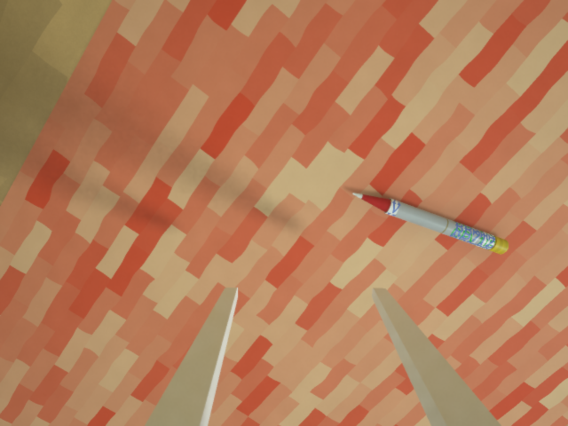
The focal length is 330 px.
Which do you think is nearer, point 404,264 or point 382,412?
point 404,264

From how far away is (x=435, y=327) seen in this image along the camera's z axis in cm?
21.2

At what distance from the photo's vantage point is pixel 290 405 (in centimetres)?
22.9

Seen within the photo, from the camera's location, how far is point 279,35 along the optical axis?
16.7cm

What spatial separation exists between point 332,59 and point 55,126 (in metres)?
0.153

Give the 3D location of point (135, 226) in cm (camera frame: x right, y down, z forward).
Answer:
(-8.8, 0.8, 19.5)

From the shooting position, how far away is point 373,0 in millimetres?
162

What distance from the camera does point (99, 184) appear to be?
18.8 cm

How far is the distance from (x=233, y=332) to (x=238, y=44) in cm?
17.0

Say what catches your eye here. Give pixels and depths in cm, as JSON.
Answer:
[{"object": "pen", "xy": [437, 224], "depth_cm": 18.4}]

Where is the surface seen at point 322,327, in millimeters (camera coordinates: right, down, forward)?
(25, 74, 213)

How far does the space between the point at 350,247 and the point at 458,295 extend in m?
0.076

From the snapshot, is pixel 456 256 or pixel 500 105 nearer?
pixel 500 105

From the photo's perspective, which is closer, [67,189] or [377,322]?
[67,189]

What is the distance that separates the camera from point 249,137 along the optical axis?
18.0 cm

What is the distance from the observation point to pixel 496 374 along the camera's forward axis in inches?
8.72

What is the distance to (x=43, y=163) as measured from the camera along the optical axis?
185mm

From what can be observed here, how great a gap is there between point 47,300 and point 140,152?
11.6 cm
